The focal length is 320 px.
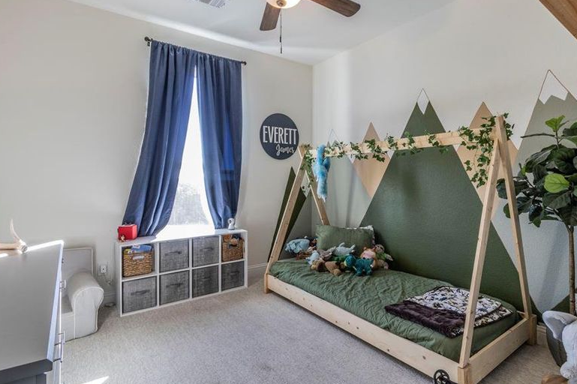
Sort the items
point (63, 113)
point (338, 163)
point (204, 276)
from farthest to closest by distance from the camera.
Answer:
point (338, 163)
point (204, 276)
point (63, 113)

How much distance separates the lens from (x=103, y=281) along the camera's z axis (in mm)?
3221

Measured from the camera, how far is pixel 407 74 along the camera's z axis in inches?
134

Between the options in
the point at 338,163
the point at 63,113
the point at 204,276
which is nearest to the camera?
the point at 63,113

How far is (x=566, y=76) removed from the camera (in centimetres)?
237

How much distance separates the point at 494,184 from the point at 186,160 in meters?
3.01

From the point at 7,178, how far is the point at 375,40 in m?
3.87

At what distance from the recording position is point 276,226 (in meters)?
4.34

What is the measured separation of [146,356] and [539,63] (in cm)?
370

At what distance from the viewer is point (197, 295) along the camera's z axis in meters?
3.48

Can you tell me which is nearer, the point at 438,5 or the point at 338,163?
the point at 438,5

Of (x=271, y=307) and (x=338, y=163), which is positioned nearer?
(x=271, y=307)

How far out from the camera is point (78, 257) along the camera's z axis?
3.04 meters

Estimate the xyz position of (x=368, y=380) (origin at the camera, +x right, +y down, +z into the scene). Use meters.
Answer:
(0.51, 1.22, 2.11)

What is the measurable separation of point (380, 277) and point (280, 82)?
2.75m

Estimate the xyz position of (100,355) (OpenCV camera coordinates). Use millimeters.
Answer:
(-1369, 1186, 2400)

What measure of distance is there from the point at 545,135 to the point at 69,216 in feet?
13.0

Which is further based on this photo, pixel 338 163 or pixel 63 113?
pixel 338 163

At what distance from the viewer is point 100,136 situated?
10.4 feet

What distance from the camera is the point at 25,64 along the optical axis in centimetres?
281

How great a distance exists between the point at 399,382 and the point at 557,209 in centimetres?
149

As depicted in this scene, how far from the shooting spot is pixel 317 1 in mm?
2218

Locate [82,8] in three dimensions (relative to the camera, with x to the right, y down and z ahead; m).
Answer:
(-1.93, -1.72, 3.03)
